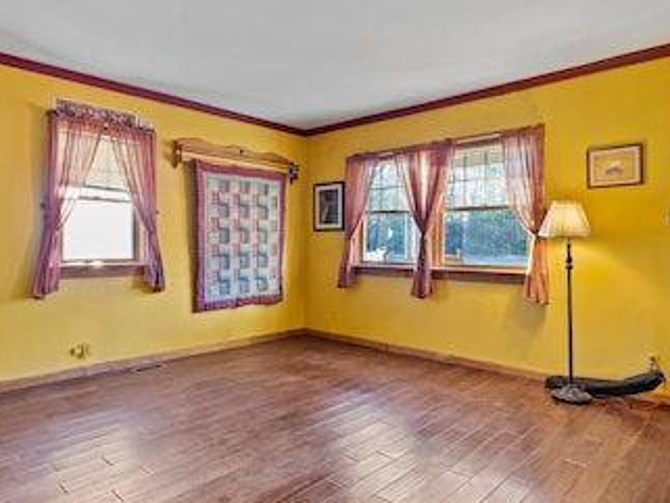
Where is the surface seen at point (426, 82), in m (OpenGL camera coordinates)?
(0.77, 1.47, -4.21)

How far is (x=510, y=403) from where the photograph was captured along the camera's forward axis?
11.7ft

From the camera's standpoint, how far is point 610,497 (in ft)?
7.63

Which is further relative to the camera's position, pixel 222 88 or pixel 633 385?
pixel 222 88

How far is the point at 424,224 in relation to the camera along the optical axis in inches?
188

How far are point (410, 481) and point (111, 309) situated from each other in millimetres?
2933

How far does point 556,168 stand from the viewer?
159 inches

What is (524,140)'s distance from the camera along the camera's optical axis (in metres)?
4.14

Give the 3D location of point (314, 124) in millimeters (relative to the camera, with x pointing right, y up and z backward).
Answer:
(-265, 1496, -5625)

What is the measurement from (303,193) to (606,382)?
3.61 metres

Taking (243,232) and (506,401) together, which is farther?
(243,232)

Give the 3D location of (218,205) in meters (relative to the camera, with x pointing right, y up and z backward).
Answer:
(-1.20, 0.47, -4.85)

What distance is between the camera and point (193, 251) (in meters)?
4.72

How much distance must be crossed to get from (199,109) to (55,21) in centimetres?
186

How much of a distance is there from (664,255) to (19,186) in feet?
15.6

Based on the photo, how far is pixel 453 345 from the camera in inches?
184

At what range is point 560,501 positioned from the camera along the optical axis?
2275mm

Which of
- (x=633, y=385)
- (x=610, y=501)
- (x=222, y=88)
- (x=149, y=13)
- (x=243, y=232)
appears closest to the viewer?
(x=610, y=501)

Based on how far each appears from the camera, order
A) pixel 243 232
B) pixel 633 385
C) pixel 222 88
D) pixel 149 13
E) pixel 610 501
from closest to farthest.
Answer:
pixel 610 501 → pixel 149 13 → pixel 633 385 → pixel 222 88 → pixel 243 232

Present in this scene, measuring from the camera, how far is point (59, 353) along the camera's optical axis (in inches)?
150

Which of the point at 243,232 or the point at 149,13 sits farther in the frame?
the point at 243,232

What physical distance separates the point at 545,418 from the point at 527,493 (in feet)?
3.50

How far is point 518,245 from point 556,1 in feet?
6.80
